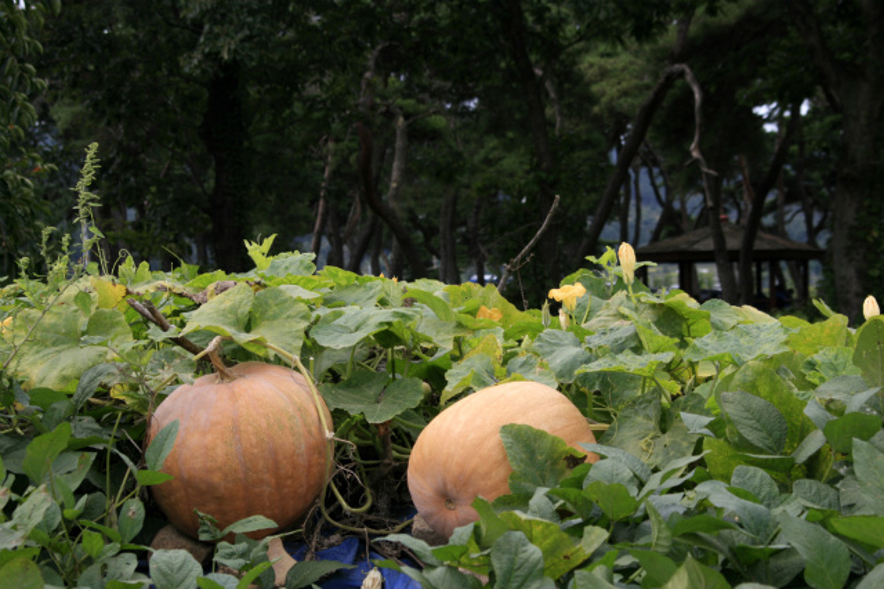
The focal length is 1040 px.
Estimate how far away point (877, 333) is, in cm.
225.5
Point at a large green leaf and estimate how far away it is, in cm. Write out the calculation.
Location: (358, 325)
Endpoints: (312, 336), (419, 311)
Apparent size = sqrt((419 - 312)^2 + (336 - 311)^2) = 110 px
True size: about 28.0 cm
Distance = focal length * true size / apparent size = 1040 * 28.0 / 110 = 264.7 cm
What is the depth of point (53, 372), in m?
2.650
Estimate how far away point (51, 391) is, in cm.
264.4
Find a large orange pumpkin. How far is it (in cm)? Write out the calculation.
Location: (481, 450)
Endpoints: (412, 499), (560, 393)
Apparent size = sqrt((560 - 412)^2 + (499 - 393)^2) = 182 px
True size: about 43.7 cm
Distance = focal length * true size / apparent size = 1040 * 43.7 / 182 = 249.7 cm
